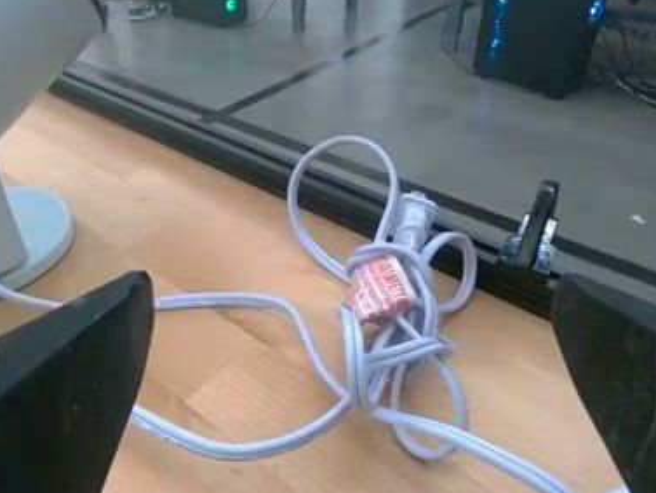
more remote of the point at (535, 131) and the point at (629, 220): The point at (535, 131)
sensor-to-point at (594, 359) distance: 9 cm
camera depth of the point at (535, 6): 250 cm
